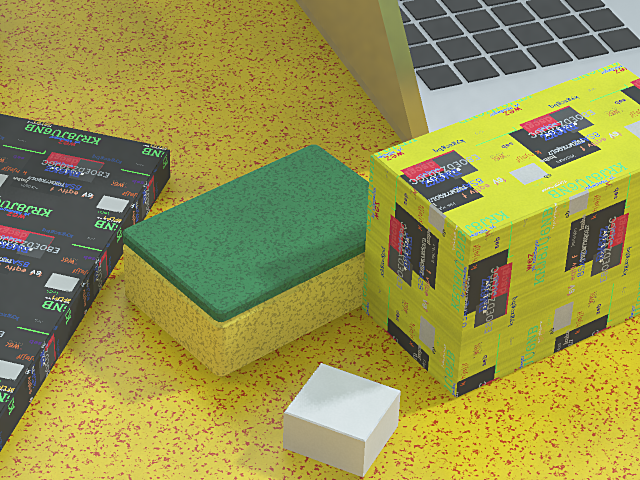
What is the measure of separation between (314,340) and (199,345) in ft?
0.158

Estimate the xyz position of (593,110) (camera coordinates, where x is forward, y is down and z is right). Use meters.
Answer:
(0.774, -0.051, 0.107)

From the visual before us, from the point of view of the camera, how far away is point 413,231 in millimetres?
739

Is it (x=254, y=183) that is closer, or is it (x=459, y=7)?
(x=254, y=183)

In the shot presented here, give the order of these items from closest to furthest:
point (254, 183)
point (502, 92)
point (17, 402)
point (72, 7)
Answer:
point (17, 402)
point (254, 183)
point (502, 92)
point (72, 7)

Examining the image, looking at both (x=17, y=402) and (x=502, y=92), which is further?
(x=502, y=92)

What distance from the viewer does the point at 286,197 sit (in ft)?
2.610

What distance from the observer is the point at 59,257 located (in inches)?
31.13

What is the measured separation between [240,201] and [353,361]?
0.263 ft

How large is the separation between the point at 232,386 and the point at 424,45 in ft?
0.787

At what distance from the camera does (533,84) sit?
90.6 cm

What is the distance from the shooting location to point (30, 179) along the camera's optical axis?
83.1 cm

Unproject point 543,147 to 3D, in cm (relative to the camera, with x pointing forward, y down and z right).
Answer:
(75.3, -3.5, 8.5)

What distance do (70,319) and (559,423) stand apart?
19.3cm

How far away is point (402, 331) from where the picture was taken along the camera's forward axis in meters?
0.772

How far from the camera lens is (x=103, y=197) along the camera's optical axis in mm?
823

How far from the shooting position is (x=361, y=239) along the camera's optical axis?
77.5 cm
